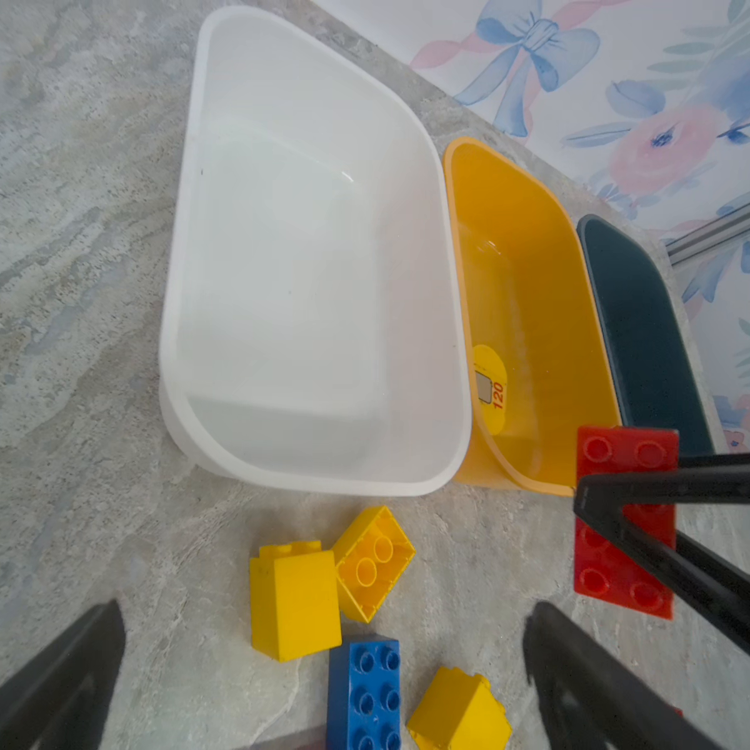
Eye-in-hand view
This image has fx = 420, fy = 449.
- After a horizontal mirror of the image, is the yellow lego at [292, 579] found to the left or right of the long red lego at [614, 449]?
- Right
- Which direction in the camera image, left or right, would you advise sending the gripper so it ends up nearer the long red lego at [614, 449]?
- Right
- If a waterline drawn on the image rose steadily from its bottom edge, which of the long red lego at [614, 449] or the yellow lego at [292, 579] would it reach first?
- The yellow lego
